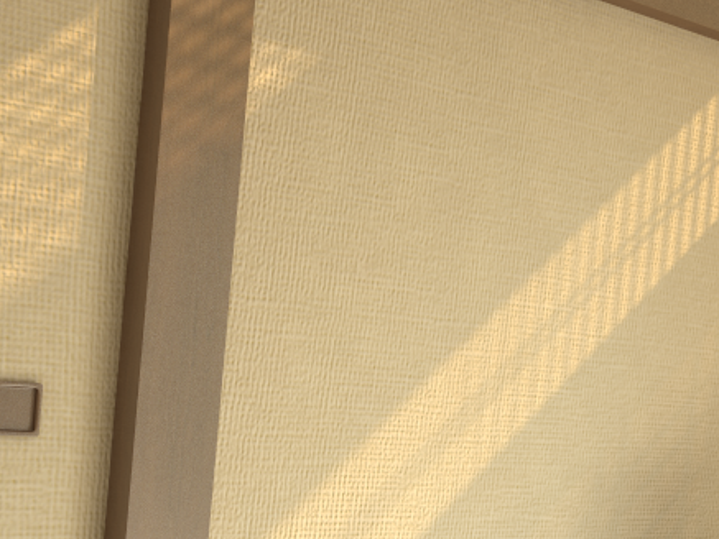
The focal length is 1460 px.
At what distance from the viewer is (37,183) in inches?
107

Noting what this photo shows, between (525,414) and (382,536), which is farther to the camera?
(525,414)

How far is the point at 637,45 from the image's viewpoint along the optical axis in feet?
12.4

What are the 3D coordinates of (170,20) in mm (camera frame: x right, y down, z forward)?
(-354, -465, 2809)

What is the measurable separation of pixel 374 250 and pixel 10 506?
0.99 metres

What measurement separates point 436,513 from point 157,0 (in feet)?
4.32

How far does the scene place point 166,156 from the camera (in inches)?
110

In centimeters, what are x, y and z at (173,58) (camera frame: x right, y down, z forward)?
(-35, -40, 281)

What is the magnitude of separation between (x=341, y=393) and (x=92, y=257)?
2.19 ft

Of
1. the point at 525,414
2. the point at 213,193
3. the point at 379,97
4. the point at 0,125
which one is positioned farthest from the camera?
the point at 525,414

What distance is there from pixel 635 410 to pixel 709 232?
551mm

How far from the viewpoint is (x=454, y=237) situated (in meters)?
3.38

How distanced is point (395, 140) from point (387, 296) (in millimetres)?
345

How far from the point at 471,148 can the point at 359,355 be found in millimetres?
572

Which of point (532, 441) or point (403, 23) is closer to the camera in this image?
point (403, 23)

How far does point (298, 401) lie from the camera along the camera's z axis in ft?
10.2

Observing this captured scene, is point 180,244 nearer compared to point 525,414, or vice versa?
point 180,244

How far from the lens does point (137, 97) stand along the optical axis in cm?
286

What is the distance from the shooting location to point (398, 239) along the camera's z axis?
10.7ft

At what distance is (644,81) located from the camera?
3.78m

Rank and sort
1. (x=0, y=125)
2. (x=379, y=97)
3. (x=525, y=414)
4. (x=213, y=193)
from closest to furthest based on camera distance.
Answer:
(x=0, y=125), (x=213, y=193), (x=379, y=97), (x=525, y=414)

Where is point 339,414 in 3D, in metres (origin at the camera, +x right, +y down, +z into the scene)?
(-0.04, 0.32, 3.17)

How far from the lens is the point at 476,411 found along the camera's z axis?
3.43 metres
